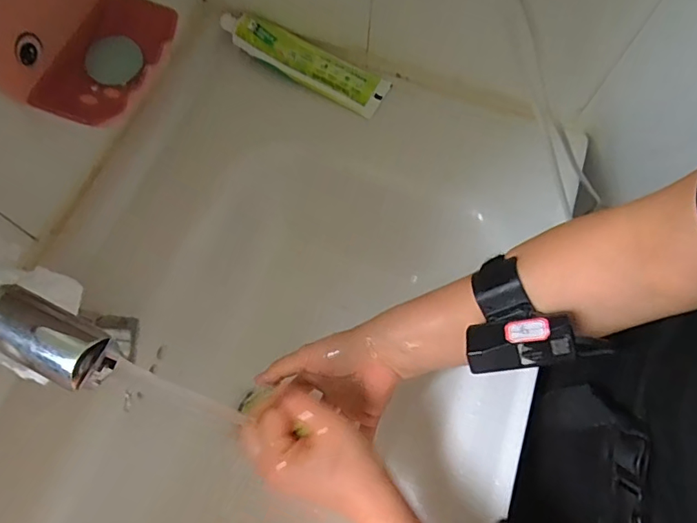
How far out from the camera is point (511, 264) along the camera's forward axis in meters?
0.370

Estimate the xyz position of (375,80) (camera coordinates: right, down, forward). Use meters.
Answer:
(0.032, -0.212, 0.567)

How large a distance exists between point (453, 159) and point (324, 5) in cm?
25.2

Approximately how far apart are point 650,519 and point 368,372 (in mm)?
217

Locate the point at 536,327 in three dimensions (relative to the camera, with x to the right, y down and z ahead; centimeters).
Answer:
(12.5, 4.4, 32.4)

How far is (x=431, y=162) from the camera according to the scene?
561 millimetres

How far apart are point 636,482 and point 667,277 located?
141 millimetres

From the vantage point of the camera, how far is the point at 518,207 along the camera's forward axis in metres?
0.531

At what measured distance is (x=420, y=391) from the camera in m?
0.494

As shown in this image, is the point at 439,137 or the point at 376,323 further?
the point at 439,137

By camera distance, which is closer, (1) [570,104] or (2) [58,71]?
(2) [58,71]

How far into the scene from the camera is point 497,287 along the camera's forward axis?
0.360 metres

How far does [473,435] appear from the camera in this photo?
1.435 ft

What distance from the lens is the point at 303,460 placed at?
0.342 metres

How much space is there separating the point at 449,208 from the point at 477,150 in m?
0.071

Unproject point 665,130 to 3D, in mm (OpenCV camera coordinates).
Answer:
(365, -151, 557)

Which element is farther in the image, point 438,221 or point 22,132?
point 438,221

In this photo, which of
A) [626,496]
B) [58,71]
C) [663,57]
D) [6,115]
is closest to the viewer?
[626,496]

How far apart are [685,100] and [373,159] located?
0.345m

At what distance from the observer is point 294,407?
1.194ft

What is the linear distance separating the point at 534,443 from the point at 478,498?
75 millimetres

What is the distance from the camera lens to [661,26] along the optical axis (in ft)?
1.455

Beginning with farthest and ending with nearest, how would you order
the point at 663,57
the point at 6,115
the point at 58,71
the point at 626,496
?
the point at 663,57 > the point at 6,115 > the point at 58,71 > the point at 626,496
